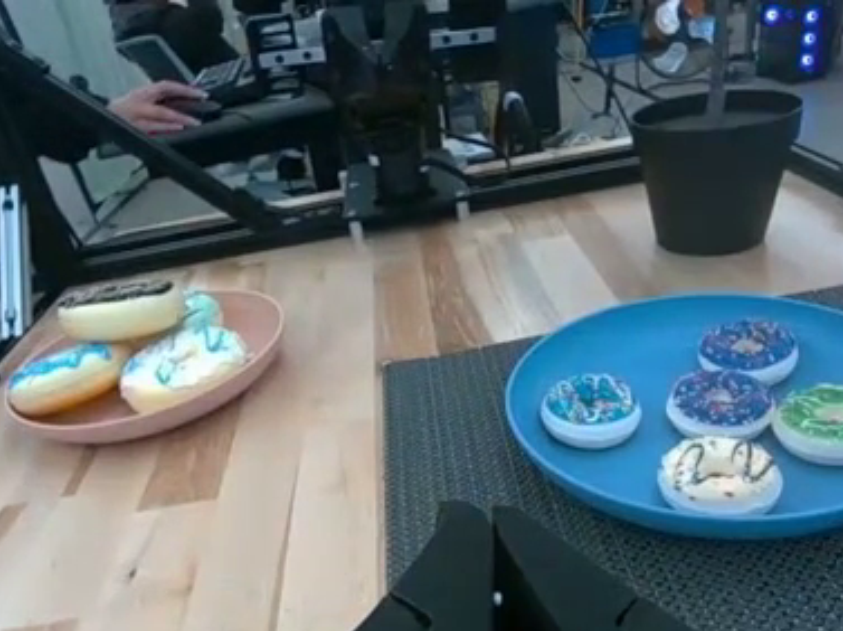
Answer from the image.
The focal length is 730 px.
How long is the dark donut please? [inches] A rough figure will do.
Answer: Approximately 3 in.
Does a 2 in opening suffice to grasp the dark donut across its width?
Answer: yes
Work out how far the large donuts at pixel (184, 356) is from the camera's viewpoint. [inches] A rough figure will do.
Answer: Looks like 17 in.
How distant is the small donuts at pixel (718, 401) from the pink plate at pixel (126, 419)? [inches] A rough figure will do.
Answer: About 13 in, straight-line.
